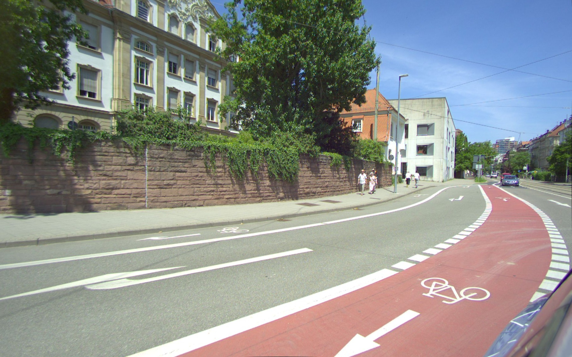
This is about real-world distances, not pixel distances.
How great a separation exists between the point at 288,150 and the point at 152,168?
6.28 m

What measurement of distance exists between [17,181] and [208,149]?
19.3 feet

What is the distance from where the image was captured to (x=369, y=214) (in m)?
11.4

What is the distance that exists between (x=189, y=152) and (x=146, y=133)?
5.31 ft

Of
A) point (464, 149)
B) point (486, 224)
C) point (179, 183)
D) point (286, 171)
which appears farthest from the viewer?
point (464, 149)

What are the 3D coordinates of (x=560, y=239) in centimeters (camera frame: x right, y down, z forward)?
(663, 148, 704)

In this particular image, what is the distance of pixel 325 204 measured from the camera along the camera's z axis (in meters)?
13.5

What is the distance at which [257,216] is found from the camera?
1004 cm

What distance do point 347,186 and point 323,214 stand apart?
9249 mm

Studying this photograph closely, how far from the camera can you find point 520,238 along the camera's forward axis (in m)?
7.21

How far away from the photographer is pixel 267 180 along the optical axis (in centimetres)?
1368

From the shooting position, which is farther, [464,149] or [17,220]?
[464,149]

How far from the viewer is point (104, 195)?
9.90 meters

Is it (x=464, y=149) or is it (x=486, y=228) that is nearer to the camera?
(x=486, y=228)

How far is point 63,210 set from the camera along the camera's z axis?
30.8 feet

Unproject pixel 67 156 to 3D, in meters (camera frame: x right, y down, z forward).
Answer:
(-6.80, -0.58, 9.35)

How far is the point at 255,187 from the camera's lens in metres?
13.2

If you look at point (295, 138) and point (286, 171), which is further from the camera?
point (295, 138)

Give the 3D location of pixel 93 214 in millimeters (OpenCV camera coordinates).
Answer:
(-5804, 1175, 9089)

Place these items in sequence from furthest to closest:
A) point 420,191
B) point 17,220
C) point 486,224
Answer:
point 420,191
point 486,224
point 17,220

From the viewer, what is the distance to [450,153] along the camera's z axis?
5993 centimetres

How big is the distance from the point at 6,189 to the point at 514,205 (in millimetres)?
20570

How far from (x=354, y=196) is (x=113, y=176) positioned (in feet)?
41.7
